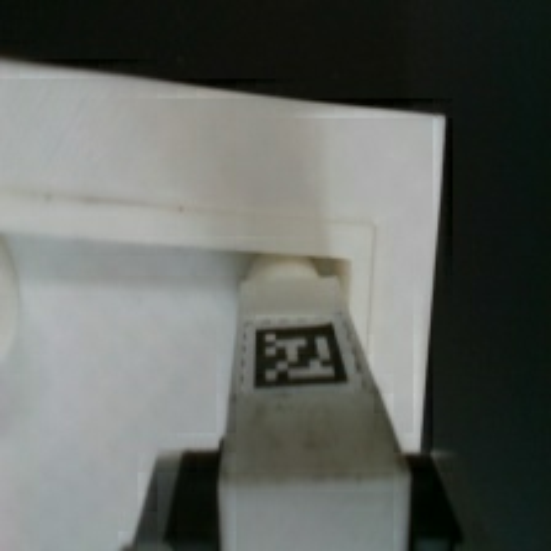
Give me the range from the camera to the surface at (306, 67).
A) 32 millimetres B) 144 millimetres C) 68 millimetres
B) 144 millimetres
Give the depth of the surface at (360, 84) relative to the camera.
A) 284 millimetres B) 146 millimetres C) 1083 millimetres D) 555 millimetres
B) 146 millimetres
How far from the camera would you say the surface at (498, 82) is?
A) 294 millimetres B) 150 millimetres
B) 150 millimetres
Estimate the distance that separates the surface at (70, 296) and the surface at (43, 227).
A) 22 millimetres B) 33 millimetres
B) 33 millimetres
